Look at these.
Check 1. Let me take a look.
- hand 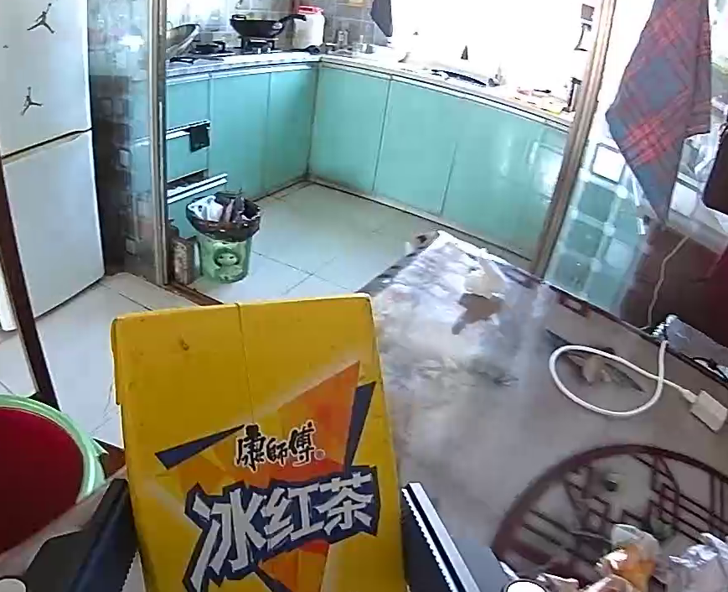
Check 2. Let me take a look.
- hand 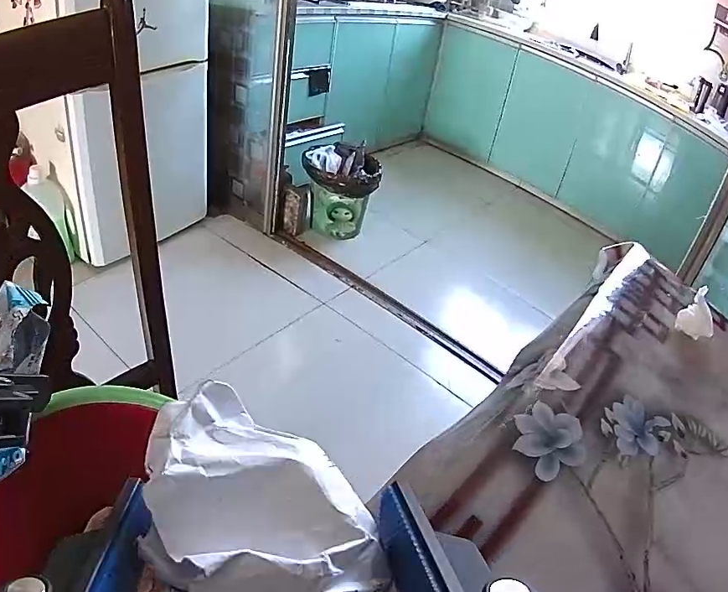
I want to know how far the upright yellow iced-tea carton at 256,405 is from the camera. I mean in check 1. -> About 0.098 m.
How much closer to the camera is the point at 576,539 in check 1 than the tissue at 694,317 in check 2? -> 0.130 m.
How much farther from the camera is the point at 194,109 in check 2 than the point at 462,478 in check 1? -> 1.146 m.
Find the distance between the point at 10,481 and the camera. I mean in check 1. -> About 0.458 m.
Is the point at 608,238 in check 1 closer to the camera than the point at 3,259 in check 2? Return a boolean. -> False
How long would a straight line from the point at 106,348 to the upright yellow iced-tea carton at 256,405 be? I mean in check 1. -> About 1.611 m.
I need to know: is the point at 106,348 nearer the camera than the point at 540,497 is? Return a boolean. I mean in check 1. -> False
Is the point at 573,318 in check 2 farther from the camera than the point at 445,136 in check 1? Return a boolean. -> False
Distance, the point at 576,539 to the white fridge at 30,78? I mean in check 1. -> About 1.654 m.
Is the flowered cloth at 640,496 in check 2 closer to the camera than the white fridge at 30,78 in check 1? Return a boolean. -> True
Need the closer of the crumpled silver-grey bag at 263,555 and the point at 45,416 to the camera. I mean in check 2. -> The crumpled silver-grey bag at 263,555.
